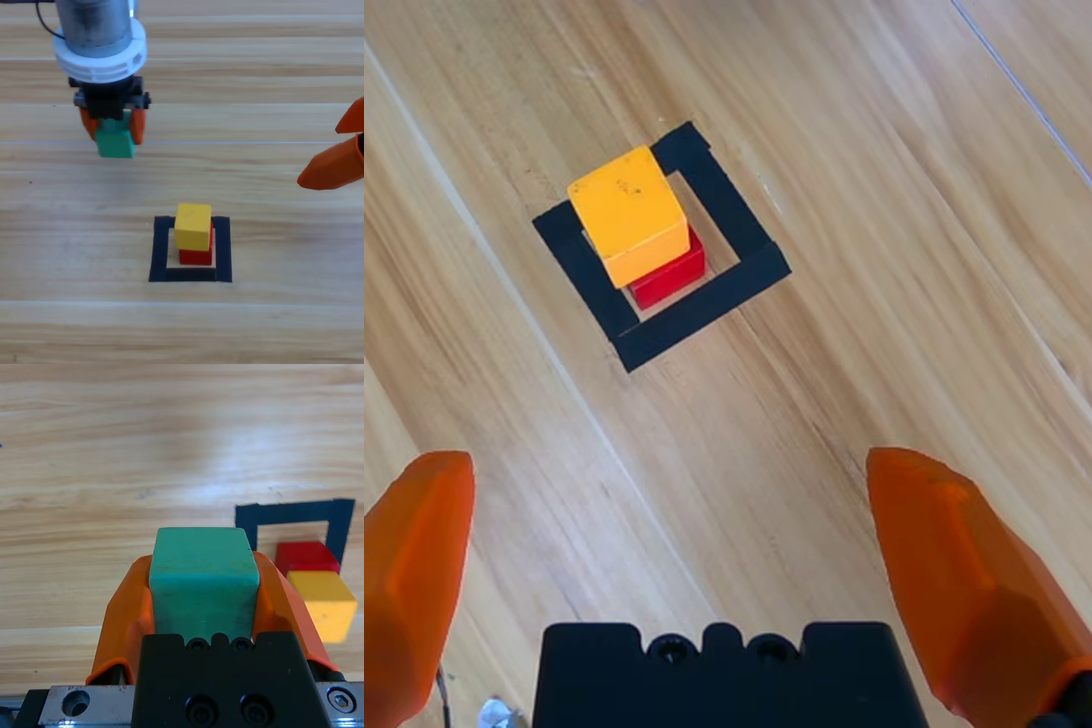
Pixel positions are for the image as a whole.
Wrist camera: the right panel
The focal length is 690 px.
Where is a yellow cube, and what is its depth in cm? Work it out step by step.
Location: (632, 211)
Edges: (605, 166), (660, 267)
Size in pixels = √((660 − 605)² + (267 − 166)²) = 115 px
Actual size ≈ 5.1 cm
Depth = focal length × actual size / size in pixels = 690 × 5.1 / 115 = 30.6 cm
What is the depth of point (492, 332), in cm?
37.6
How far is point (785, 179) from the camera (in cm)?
36.8
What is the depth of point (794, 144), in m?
0.370
